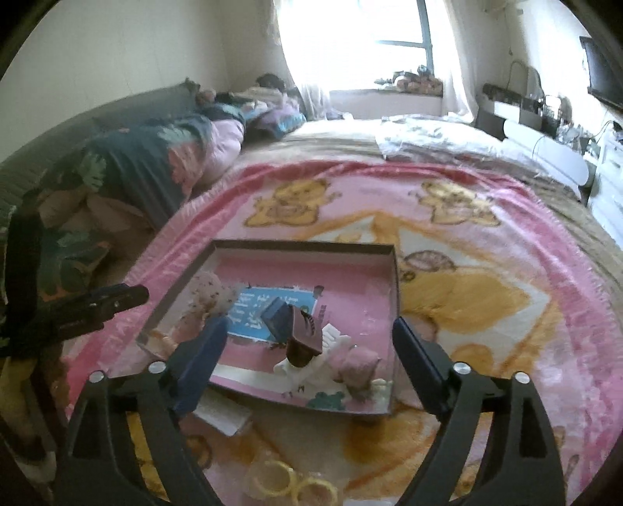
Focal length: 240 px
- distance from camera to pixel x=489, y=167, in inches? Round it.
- 23 inches
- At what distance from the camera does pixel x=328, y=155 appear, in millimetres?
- 825 millimetres
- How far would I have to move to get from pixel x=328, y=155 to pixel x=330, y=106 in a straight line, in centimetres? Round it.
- 195 centimetres
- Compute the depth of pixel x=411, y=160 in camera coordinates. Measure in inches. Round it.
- 25 inches
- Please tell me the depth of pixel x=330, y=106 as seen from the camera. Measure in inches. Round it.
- 90 inches
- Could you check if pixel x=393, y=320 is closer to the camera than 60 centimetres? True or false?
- true
